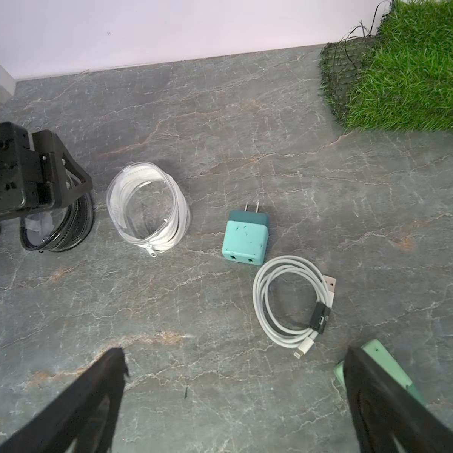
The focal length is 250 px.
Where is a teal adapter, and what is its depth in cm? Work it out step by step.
Pixel: (246, 239)
Edge pixels: (241, 262), (250, 211)
Span in the image = √((250 − 241)² + (262 − 211)²) = 52 px
Real span ≈ 4.9 cm
Distance = focal length × real span / span in the image = 250 × 4.9 / 52 = 23.6 cm
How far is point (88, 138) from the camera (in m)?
0.406
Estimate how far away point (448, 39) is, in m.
0.285
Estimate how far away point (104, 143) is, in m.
0.394
